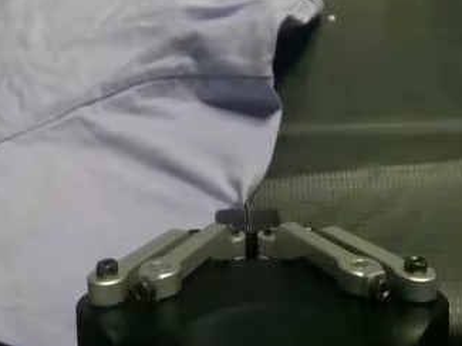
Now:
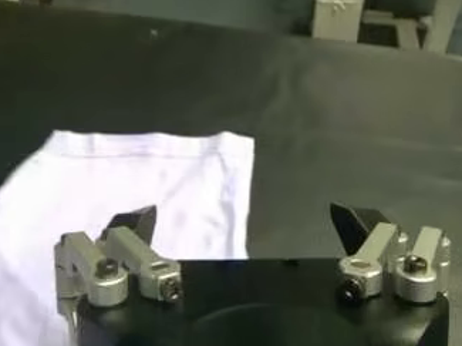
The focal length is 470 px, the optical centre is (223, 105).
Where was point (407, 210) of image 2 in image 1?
out of view
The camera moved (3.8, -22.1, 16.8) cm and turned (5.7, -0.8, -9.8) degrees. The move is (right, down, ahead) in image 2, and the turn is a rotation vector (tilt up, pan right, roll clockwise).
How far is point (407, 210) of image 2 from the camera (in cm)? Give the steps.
Match in image 1: out of view, so can't triangulate
Depth ≈ 29.7 cm
